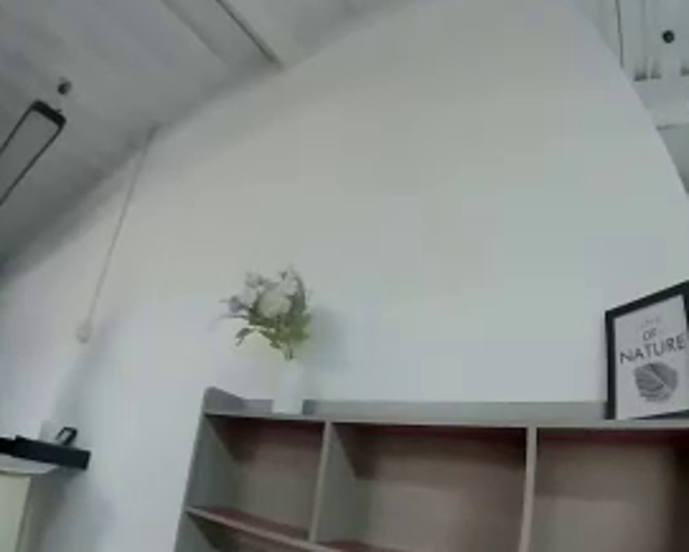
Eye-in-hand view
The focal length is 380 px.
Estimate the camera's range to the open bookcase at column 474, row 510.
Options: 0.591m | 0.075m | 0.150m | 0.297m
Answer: 0.591m
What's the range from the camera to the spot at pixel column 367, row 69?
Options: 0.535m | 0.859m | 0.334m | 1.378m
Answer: 1.378m
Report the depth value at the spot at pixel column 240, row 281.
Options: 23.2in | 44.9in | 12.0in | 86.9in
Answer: 44.9in
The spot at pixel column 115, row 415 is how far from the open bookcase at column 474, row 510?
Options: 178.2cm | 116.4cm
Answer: 116.4cm
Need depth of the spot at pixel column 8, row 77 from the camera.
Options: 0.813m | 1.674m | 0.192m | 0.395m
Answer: 1.674m
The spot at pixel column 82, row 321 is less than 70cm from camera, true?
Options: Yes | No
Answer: No
